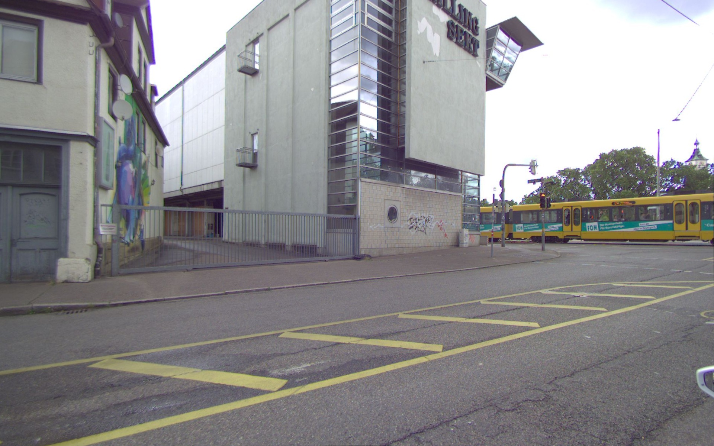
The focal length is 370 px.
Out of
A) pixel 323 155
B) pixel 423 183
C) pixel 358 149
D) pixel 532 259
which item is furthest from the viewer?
pixel 423 183

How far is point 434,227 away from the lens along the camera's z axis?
22.1 m

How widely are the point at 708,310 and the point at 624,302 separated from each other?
1206 mm

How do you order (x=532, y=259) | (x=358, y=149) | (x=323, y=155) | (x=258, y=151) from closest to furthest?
(x=532, y=259), (x=358, y=149), (x=323, y=155), (x=258, y=151)

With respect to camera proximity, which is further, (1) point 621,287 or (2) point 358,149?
(2) point 358,149

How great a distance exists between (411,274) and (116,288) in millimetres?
7842

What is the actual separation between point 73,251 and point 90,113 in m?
3.66

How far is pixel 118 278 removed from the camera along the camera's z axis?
32.0 ft

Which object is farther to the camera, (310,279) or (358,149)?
(358,149)

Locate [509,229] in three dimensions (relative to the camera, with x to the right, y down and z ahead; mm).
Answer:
(14269, 382, 34841)

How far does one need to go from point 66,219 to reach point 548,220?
33214 mm

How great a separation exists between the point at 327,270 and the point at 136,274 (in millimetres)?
5582

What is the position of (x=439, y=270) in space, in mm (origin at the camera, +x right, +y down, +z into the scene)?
(2732, 1474, 12504)

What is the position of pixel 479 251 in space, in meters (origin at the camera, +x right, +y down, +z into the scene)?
(6.05, 1.27, 18.47)

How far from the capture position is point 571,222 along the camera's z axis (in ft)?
101

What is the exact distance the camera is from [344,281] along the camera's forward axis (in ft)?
32.6

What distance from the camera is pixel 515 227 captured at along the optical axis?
3437cm

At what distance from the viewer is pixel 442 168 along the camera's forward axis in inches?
893

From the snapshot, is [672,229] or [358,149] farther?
[672,229]

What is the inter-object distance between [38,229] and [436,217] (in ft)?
60.0

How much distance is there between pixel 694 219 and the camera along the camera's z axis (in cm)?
2494

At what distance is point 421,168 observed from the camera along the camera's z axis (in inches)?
841

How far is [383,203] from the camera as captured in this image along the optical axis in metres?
18.9
